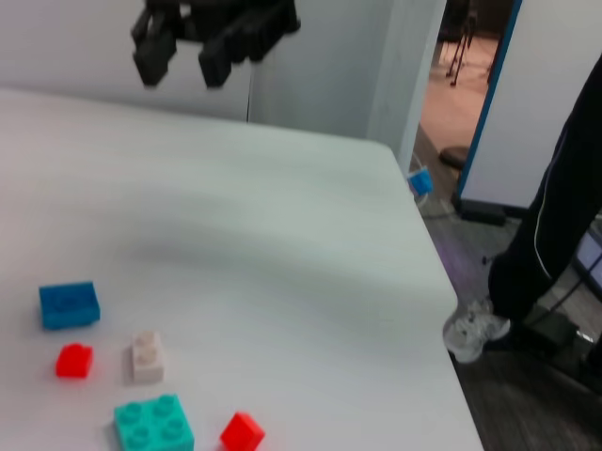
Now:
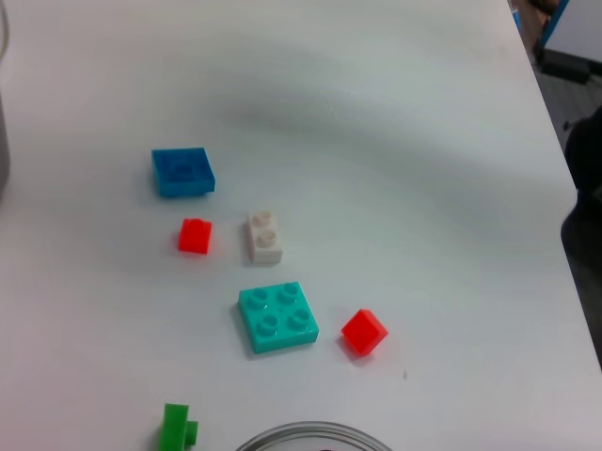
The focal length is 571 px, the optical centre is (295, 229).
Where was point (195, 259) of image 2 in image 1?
[73, 383]
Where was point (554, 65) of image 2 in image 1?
[472, 212]
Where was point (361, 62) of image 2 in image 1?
[258, 202]
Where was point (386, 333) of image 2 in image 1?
[263, 434]
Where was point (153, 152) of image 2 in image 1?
[40, 289]
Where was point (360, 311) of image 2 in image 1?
[237, 414]
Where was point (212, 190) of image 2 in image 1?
[97, 318]
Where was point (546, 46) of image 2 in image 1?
[462, 196]
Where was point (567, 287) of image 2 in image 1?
[449, 380]
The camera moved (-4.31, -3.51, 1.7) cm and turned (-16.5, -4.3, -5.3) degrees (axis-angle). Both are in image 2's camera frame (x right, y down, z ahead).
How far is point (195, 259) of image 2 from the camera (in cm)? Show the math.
Same point in image 1: (73, 383)
Lens distortion: small
Without the rotation = (73, 383) rotated by (16.5, 4.3, 5.3) degrees = (122, 196)
Parallax in x = 122 - 195 = -73 px
Pixels from centre = 122 - 295 = -173 px
Depth = (focal length * move right - pixels from centre * move ahead) / parallax = (571 * (-4.31) - (-173) * 1.7) / (-73) = (-2461.01 - (-294.1)) / (-73) = -2166.91 / (-73) = 29.7 cm
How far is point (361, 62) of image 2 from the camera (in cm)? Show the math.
Same point in image 1: (258, 202)
Lens distortion: small
Without the rotation = (258, 202) rotated by (16.5, 4.3, 5.3) degrees = (311, 29)
Parallax in x = 311 - 361 = -50 px
Pixels from centre = 311 - 295 = 16 px
Depth = (focal length * move right - pixels from centre * move ahead) / parallax = (571 * (-4.31) - 16 * 1.7) / (-50) = (-2461.01 - 27.2) / (-50) = -2488.21 / (-50) = 49.8 cm
